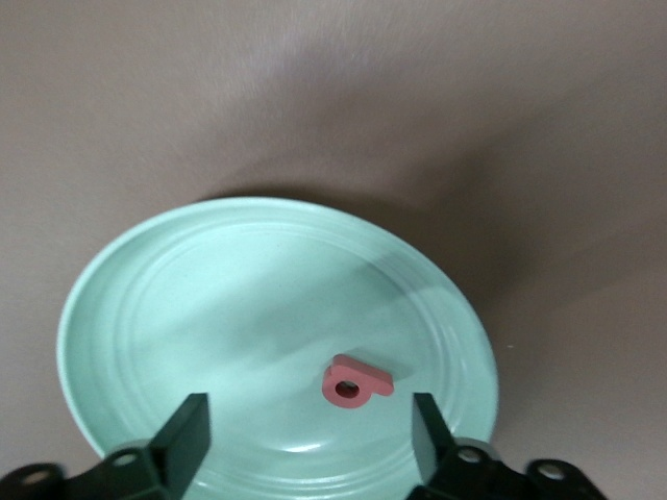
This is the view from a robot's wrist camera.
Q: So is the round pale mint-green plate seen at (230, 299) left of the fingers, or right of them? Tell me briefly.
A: The answer is left.
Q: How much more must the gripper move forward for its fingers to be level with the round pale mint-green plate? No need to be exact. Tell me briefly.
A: I'd say 26 mm.
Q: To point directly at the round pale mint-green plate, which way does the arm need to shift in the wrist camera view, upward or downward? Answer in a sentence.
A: Go up to aim at the round pale mint-green plate.
